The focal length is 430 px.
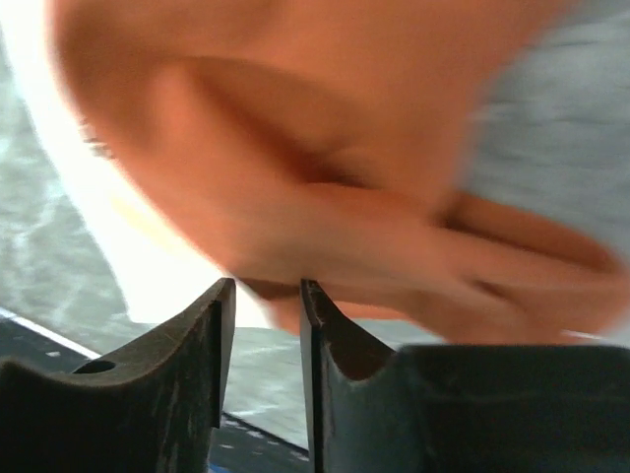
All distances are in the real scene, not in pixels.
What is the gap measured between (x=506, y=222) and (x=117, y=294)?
16.7cm

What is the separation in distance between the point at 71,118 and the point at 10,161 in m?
0.045

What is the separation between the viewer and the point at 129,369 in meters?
0.070

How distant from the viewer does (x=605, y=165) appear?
4.37 inches

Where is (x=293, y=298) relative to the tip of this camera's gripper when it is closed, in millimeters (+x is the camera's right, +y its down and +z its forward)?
(9, 4, 8)

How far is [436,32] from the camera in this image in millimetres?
97

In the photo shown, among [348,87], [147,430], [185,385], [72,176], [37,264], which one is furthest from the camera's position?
[37,264]

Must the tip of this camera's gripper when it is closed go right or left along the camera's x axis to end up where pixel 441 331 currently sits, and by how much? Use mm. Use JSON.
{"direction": "right", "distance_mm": 59}

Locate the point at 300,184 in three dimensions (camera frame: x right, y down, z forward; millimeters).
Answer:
(-4, -14, 117)

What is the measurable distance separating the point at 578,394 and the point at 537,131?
92mm

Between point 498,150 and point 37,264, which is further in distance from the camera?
point 37,264

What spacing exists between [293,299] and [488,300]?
65 mm

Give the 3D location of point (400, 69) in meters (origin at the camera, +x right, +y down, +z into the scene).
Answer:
(0.020, -0.039, 0.101)

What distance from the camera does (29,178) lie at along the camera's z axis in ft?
0.550

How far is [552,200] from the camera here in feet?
0.391

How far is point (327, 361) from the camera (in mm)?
78

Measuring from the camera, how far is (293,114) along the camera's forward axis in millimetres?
108

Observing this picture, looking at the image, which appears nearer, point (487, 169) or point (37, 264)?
point (487, 169)

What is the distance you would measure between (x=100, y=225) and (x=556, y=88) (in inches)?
6.46

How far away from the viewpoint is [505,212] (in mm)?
123

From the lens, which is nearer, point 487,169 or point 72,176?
point 487,169

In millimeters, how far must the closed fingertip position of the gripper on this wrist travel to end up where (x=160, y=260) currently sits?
55

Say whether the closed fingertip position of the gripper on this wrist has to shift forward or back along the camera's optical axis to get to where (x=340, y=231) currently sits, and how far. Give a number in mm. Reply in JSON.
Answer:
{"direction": "back", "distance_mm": 25}

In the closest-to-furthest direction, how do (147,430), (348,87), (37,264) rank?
(147,430)
(348,87)
(37,264)

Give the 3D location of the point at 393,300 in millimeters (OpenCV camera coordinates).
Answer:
(26, 21, 146)

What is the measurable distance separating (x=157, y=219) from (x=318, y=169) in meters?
0.077

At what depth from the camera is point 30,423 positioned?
0.035 metres
